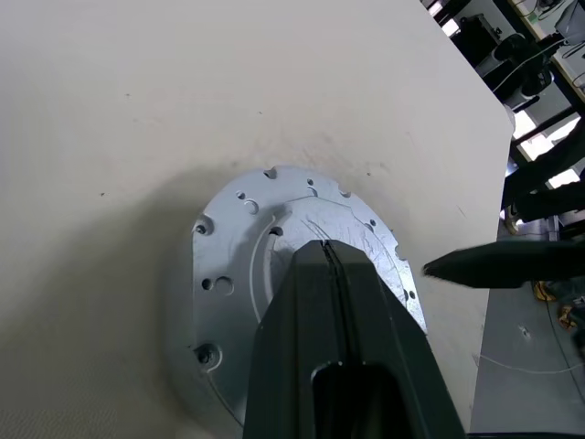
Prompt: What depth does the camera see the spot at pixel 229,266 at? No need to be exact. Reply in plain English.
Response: It's roughly 103 mm from the lens.

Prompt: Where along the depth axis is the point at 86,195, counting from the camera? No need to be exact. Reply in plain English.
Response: Around 118 mm.

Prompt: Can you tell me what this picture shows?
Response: A dark gripper is held over a round silver metal part with holes on a pale tabletop, with a cluttered room visible past the table's edge.

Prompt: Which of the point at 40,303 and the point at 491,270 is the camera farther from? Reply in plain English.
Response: The point at 491,270 is further away.

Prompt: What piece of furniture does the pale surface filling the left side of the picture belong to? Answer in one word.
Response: table

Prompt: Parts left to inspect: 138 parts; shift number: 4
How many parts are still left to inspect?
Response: 138 parts

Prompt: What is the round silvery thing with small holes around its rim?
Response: a metal machine part

